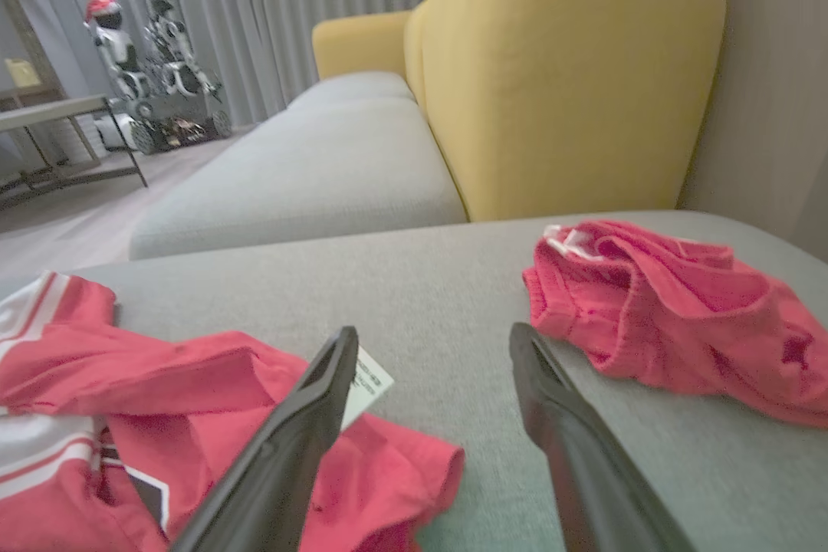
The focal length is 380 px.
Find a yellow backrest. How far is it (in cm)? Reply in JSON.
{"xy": [550, 100], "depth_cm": 46.5}
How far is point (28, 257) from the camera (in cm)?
140.2
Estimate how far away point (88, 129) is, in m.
2.631
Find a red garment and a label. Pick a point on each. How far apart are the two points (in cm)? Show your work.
Red garment: pixel (696, 321), depth ≈ 15.9 cm
Label: pixel (366, 384), depth ≈ 16.9 cm
Difference across the image ≈ 14.5 cm
Depth difference = 16.9 − 15.9 = 1.0 cm
Distance = √(difference across the image² + depth difference²) = √(14.5² + 1.0²) = 14.5 cm
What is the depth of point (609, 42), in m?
0.429
